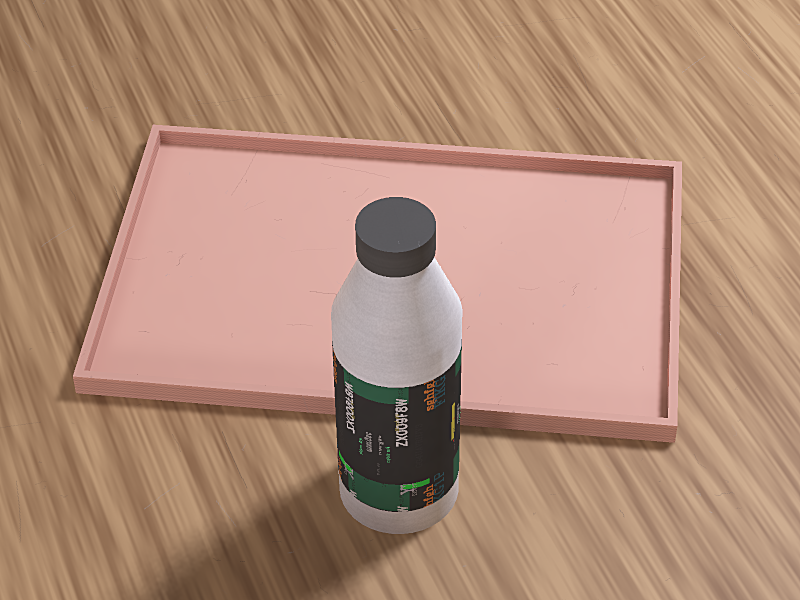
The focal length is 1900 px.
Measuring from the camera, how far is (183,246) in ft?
2.997

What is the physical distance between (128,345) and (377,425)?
169mm

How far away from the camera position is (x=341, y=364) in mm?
738

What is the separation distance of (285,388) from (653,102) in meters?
0.277

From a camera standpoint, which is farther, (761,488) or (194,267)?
(194,267)

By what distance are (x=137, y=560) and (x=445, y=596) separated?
0.129 metres

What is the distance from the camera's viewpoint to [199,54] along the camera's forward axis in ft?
3.353

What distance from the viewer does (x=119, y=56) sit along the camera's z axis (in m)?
1.021

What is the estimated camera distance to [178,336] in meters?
0.872

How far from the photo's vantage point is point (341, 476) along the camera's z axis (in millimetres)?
794

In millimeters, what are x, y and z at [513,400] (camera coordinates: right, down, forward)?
(50, 45, 843)

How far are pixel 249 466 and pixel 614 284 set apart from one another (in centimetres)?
19.7

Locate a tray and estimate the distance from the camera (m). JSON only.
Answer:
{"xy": [282, 248], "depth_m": 0.912}

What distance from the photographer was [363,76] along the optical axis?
3.306 feet

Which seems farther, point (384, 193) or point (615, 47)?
point (615, 47)

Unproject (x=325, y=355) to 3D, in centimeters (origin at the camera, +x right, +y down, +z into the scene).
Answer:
(-3.4, 2.5, 86.3)

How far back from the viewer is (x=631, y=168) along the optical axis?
94.3 centimetres

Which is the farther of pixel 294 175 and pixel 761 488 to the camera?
pixel 294 175
